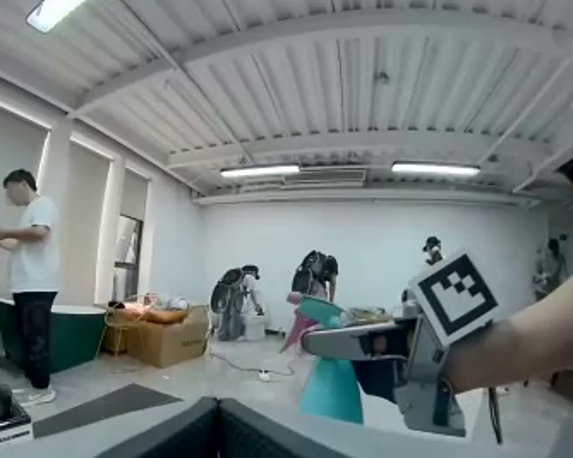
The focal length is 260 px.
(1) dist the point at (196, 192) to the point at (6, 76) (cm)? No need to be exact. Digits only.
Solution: 381
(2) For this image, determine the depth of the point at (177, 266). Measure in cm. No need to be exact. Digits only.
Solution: 450
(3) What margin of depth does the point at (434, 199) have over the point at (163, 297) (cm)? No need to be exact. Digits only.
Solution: 168
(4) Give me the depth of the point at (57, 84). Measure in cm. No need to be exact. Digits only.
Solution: 198
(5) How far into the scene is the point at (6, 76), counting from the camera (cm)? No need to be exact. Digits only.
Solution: 142
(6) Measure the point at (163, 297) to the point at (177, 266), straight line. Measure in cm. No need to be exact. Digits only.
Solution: 193
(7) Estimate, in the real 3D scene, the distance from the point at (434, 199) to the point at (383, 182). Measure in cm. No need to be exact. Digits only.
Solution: 91
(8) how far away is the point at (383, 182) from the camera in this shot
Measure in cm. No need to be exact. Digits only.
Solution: 452
